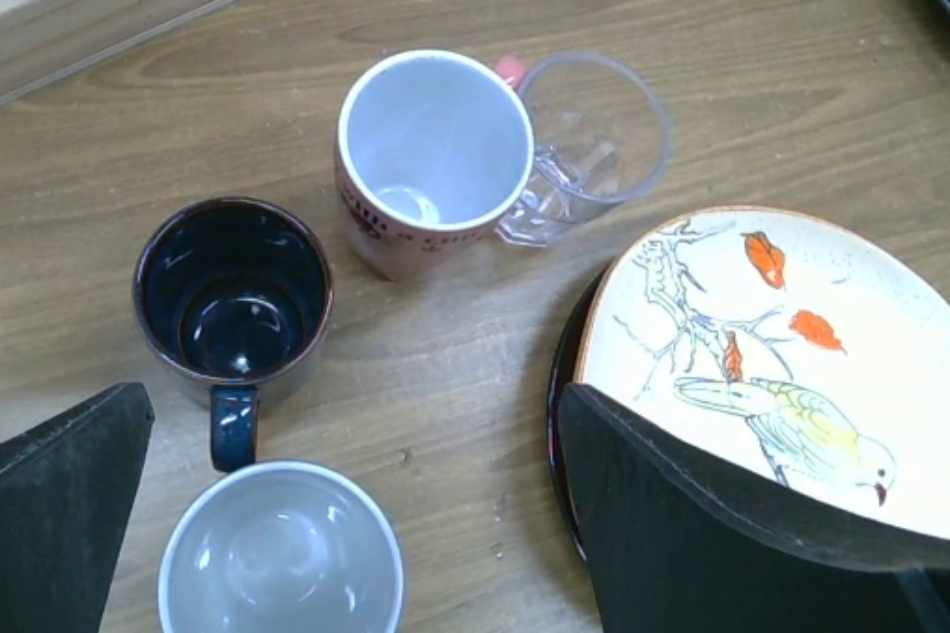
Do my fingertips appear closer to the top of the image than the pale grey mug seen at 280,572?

yes

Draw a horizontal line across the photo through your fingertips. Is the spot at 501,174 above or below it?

above

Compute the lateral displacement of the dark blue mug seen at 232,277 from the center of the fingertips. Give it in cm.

5.3 centimeters left

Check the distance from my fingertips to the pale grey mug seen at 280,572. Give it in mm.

155 millimeters

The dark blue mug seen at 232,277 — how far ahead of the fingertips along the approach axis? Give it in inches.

4.5 inches

